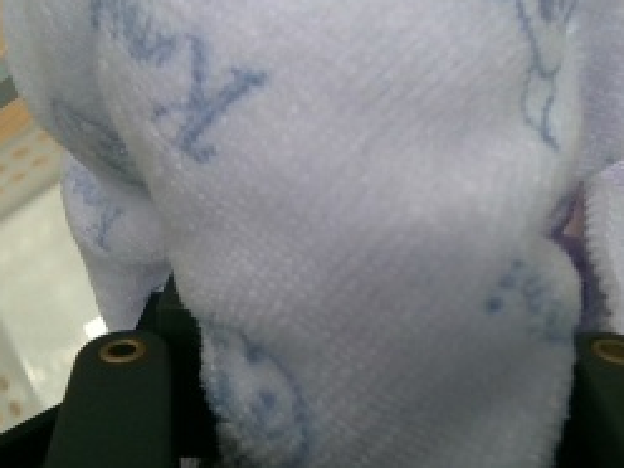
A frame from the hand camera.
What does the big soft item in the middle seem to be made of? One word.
Fabric
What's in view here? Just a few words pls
printed fuzzy cloth, dark gripper fingers, pale background surface
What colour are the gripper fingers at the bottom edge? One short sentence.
They are black or very dark green.
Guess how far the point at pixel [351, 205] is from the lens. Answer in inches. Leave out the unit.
2.4
